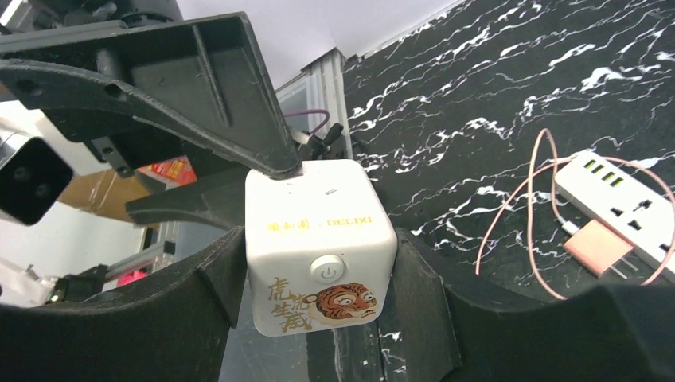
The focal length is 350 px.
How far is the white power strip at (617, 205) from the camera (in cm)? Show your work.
Physical span ≈ 5.3 cm
Opposite edges: (604, 223), (637, 181)
Span in the image = sqrt((637 - 604)^2 + (223 - 181)^2) = 53 px
Distance = focal length * physical span / span in the image = 350 * 5.3 / 53 = 35.0 cm
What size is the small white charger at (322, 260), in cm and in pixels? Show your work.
Physical span ≈ 7.4 cm
Opposite edges: (310, 162), (331, 327)
Span in the image = sqrt((331 - 310)^2 + (327 - 162)^2) = 166 px
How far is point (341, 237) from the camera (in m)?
0.124
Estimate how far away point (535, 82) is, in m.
0.469
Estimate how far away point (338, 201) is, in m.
0.139
